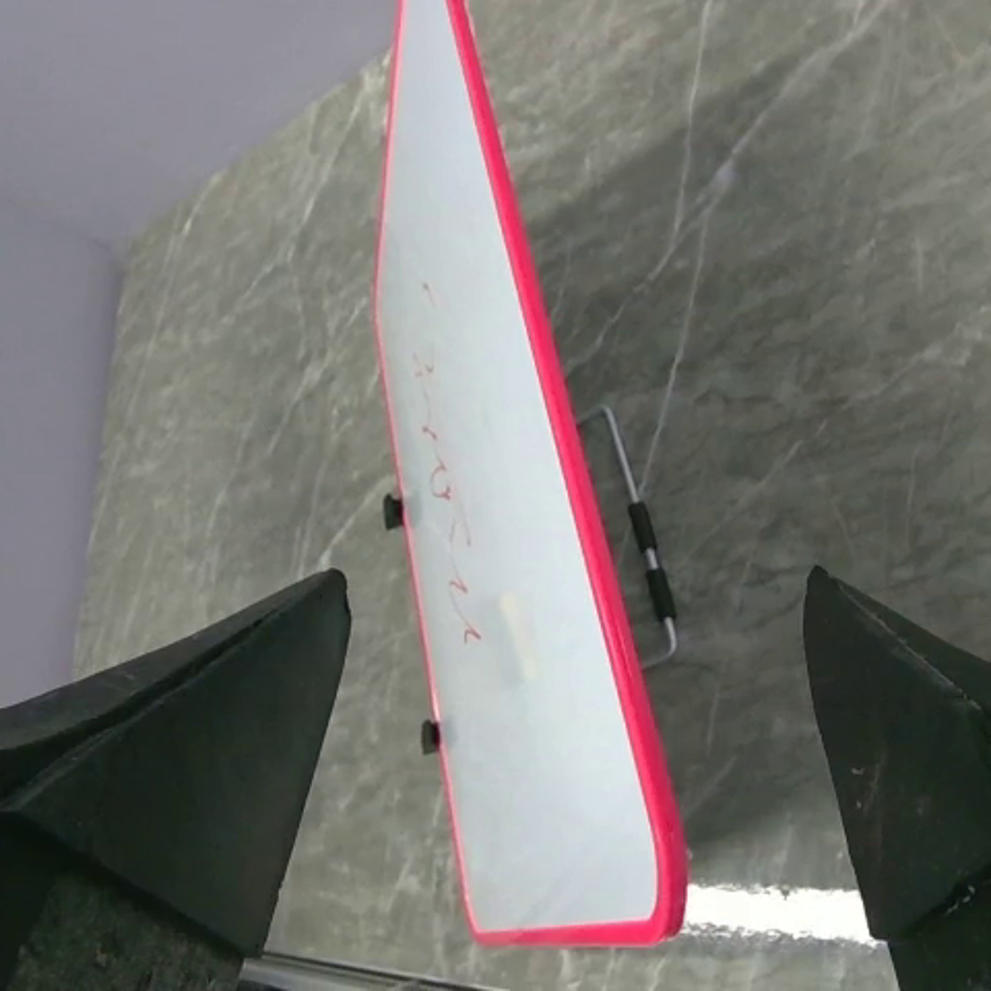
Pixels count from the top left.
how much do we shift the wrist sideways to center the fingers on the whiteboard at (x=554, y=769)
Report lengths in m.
For the whiteboard at (x=554, y=769): 0.009 metres to the left.
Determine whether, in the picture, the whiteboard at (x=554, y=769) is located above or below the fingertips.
In the picture, the whiteboard at (x=554, y=769) is below the fingertips.
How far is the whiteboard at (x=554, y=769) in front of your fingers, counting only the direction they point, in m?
0.014 metres ahead.
